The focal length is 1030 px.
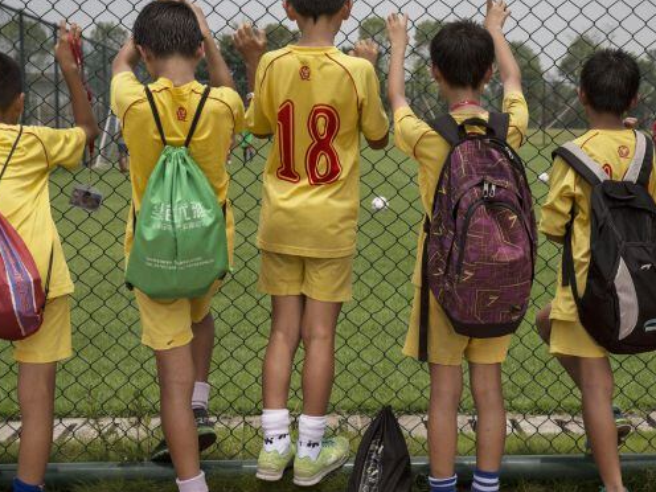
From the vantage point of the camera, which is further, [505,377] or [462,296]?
[505,377]

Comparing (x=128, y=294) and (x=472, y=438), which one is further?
(x=128, y=294)

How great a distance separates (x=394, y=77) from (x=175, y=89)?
0.74m

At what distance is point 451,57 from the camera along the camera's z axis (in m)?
3.47

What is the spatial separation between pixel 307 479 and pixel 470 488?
72 centimetres

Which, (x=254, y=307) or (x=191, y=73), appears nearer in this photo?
(x=191, y=73)

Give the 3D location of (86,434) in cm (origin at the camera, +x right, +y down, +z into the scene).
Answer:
(-111, 87, 478)

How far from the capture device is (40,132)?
348cm

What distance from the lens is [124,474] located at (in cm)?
387

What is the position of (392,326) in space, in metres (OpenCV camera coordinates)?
(0.43, 0.54, 6.87)

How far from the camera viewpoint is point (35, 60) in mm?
18235

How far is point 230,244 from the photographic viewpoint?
12.0 feet

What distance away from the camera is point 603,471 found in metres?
3.59

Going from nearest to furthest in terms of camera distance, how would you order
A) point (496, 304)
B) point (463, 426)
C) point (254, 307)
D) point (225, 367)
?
point (496, 304) → point (463, 426) → point (225, 367) → point (254, 307)

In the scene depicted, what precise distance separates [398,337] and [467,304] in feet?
10.7

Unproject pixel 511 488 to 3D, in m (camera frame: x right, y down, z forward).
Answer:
(0.72, 0.95, 3.98)

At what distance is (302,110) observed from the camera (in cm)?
353

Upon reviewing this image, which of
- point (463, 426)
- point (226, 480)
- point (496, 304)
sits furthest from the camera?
point (463, 426)

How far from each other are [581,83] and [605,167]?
0.34 m

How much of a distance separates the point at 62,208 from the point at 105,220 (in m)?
1.36

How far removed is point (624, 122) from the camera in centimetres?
367

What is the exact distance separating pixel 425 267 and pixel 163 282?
886 mm

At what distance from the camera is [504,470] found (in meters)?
3.89
